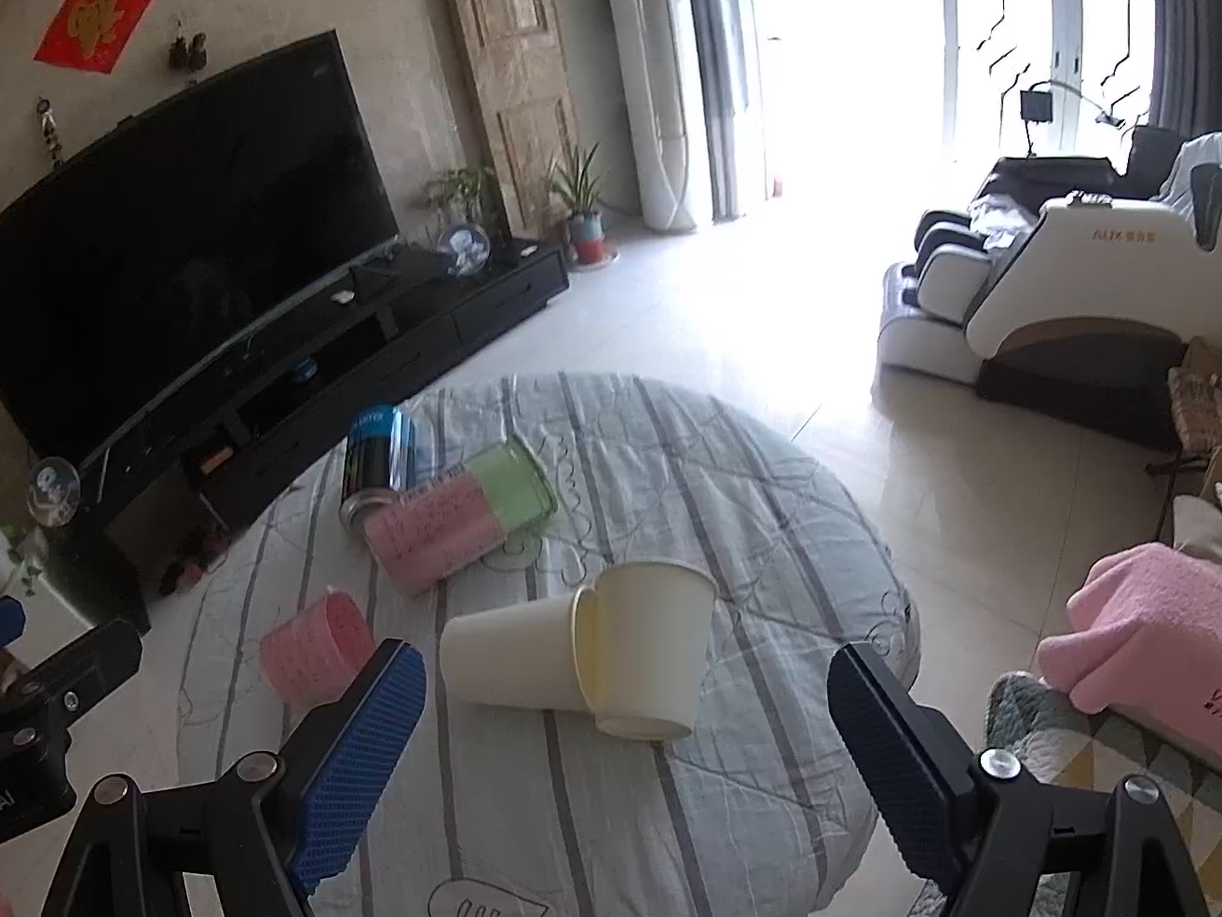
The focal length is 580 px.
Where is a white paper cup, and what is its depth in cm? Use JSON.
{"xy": [641, 680], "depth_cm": 27.7}
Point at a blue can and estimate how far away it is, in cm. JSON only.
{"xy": [382, 441], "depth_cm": 44.1}
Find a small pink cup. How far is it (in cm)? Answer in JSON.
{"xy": [315, 655], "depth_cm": 31.3}
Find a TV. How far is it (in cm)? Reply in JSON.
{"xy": [232, 200], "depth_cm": 124.1}
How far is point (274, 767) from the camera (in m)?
0.068
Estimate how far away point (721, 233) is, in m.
2.485
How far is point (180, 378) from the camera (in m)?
1.358
